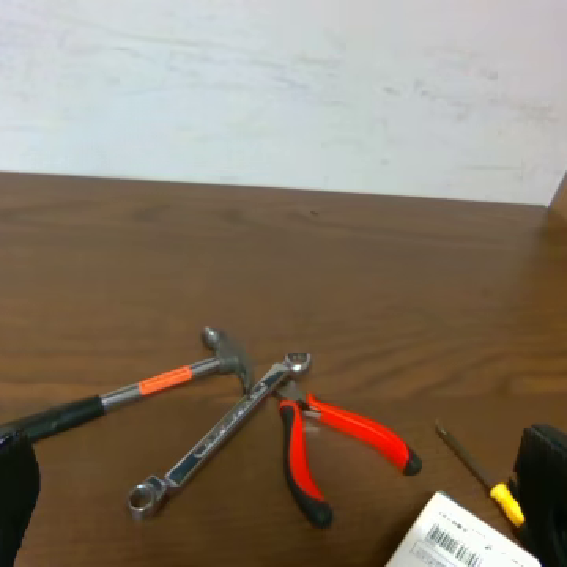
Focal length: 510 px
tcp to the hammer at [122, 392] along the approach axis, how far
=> 18.3 centimeters.
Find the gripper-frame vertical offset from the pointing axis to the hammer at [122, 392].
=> Down by 12.1 centimeters.
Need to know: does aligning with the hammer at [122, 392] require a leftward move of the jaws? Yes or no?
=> Yes.
